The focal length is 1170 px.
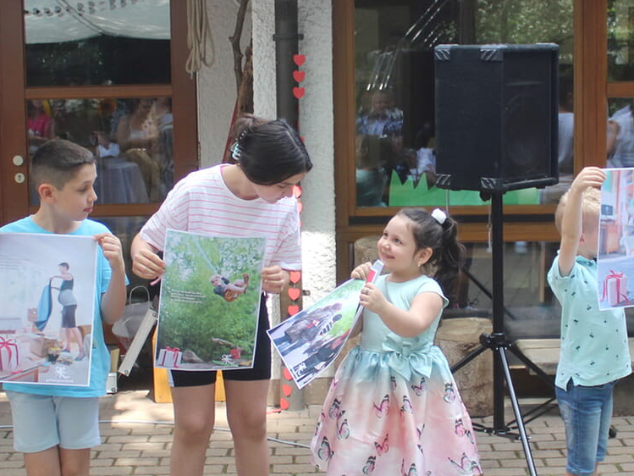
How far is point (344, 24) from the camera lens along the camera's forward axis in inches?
265

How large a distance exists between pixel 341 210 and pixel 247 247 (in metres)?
2.99

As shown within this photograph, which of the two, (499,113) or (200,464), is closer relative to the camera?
(200,464)

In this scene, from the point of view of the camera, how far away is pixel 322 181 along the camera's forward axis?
21.5 feet

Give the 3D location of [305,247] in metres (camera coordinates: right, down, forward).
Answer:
(-0.06, 0.05, 6.53)

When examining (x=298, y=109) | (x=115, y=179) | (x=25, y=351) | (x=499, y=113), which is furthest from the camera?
(x=115, y=179)

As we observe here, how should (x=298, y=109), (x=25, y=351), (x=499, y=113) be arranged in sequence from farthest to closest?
1. (x=298, y=109)
2. (x=499, y=113)
3. (x=25, y=351)

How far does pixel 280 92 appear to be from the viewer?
6.37 metres

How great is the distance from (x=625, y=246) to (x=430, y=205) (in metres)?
2.83

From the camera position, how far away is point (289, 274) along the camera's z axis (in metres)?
4.04

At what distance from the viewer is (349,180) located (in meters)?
6.82

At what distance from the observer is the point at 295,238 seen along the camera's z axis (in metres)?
4.08

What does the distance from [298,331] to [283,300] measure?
2670 mm

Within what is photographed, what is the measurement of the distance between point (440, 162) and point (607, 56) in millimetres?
2037

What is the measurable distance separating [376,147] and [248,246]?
3143 mm

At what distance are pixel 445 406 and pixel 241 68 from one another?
3.87m

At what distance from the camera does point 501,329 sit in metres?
5.39

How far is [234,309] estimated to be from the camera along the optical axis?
387cm

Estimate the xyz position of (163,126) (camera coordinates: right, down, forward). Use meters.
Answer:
(-1.02, -0.74, 7.79)

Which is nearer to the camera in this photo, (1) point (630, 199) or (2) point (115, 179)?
(1) point (630, 199)

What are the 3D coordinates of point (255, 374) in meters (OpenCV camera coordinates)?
(-0.21, 0.47, 3.97)

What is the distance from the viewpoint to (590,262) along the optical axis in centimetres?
426
